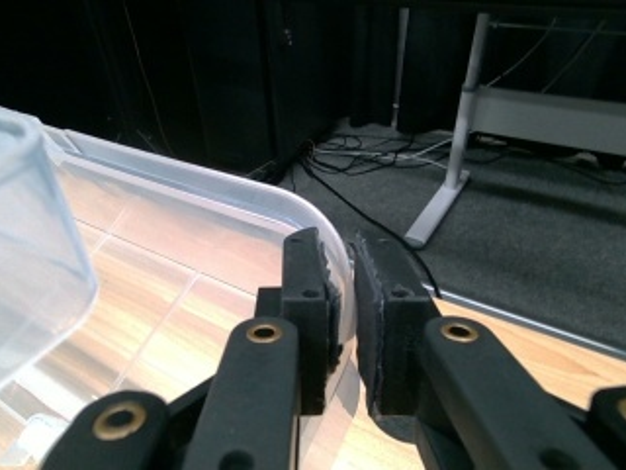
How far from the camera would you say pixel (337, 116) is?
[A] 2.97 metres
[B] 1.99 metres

B

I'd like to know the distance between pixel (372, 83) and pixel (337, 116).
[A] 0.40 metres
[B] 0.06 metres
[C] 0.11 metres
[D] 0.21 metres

D

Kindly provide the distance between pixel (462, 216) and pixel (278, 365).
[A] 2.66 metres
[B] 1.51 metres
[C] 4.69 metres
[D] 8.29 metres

B

